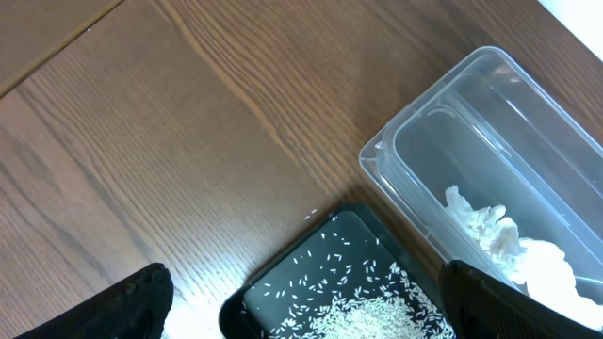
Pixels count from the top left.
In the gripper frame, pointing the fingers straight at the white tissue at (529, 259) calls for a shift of 22.2 cm to the right and 13.7 cm down.
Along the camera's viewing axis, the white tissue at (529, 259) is 29.7 cm out.
